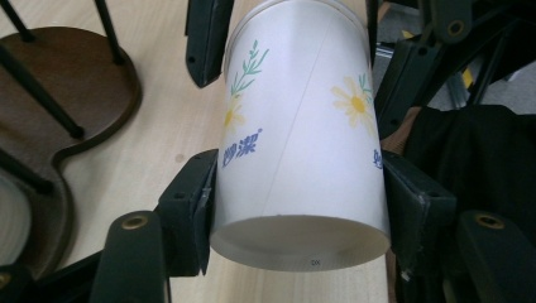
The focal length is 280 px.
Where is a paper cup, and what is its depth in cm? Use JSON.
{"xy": [302, 219], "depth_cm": 6.0}
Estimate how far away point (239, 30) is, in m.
0.098
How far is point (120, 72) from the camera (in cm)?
20.0
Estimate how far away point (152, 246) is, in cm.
5.6
